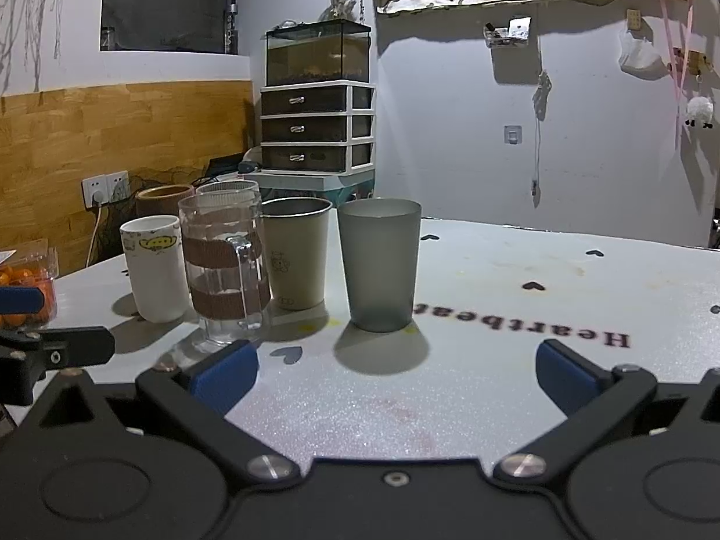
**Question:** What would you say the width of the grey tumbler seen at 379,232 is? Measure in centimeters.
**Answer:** About 6.4 centimeters

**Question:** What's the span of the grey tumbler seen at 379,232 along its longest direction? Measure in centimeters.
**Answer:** About 12.7 centimeters

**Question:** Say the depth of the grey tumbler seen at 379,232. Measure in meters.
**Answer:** About 0.358 meters

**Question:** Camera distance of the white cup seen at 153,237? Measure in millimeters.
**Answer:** About 354 millimeters

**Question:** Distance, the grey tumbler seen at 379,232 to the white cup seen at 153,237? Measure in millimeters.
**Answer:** About 211 millimeters

